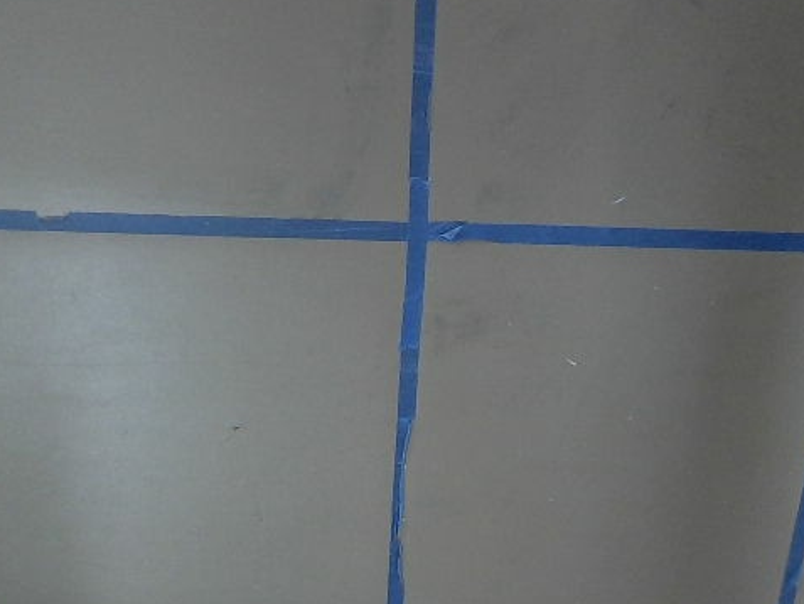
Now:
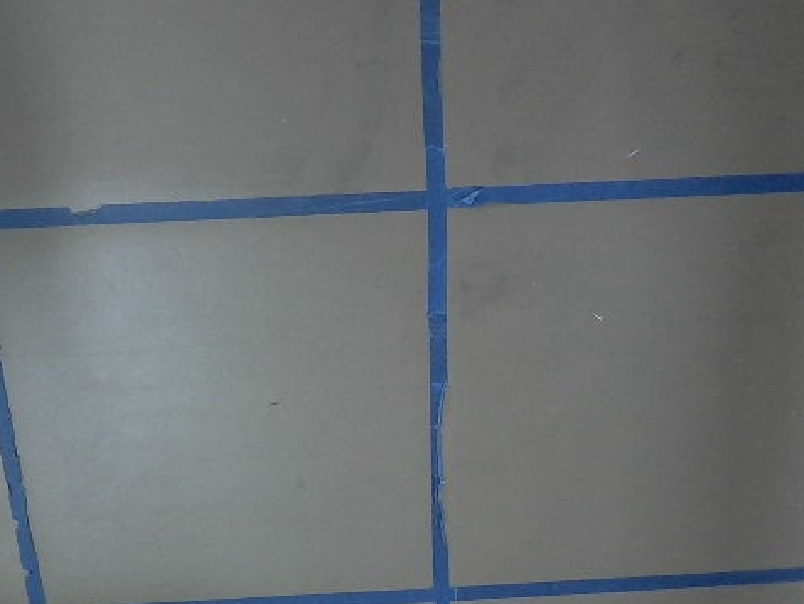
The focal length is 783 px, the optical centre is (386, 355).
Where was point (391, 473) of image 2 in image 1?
[352, 506]
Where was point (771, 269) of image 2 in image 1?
[748, 326]
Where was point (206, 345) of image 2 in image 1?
[169, 363]
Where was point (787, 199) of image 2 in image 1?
[769, 258]
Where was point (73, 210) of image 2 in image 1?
[40, 214]
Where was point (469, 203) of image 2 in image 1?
[450, 238]
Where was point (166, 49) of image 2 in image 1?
[149, 57]
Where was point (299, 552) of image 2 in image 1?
[250, 582]
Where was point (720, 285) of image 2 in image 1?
[697, 339]
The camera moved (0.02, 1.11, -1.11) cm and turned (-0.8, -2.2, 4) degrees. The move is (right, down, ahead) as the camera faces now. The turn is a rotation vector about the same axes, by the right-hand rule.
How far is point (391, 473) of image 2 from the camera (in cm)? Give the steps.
Match in image 1: (352, 506)
Lens distortion: small
Without the rotation = (352, 506) rotated by (0.8, 2.2, -4) degrees = (392, 496)
Shift in y = 496 - 473 = 23 px
Pixels from centre = 496 - 355 = 141 px
Depth = (focal length * move down - pixels from centre * move ahead) / shift = (783 * 1.11 - 141 * (-1.11)) / 23 = (869.13 - (-156.51)) / 23 = 1025.64 / 23 = 44.6 cm
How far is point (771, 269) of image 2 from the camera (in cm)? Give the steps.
Match in image 1: (748, 326)
Lens distortion: small
Without the rotation = (748, 326) rotated by (0.8, 2.2, -4) degrees = (782, 288)
Shift in y = 288 - 269 = 19 px
Pixels from centre = 288 - 355 = -67 px
Depth = (focal length * move down - pixels from centre * move ahead) / shift = (783 * 1.11 - (-67) * (-1.11)) / 19 = (869.13 - 74.37) / 19 = 794.76 / 19 = 41.8 cm
